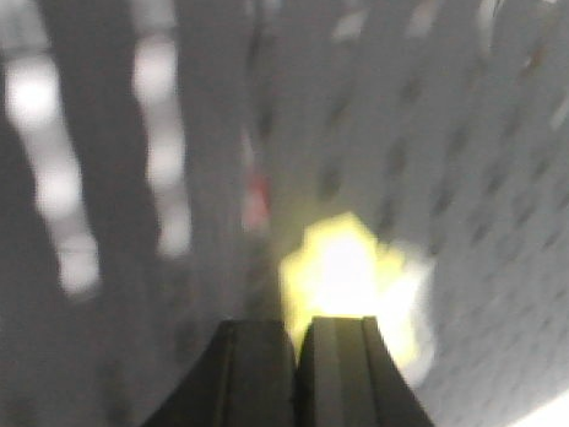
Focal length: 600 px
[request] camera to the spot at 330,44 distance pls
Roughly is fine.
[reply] 10cm
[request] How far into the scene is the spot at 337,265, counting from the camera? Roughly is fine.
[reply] 13cm
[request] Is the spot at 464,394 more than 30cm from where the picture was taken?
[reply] No
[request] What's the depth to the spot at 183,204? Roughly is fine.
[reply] 10cm
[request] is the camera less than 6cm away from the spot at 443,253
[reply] No
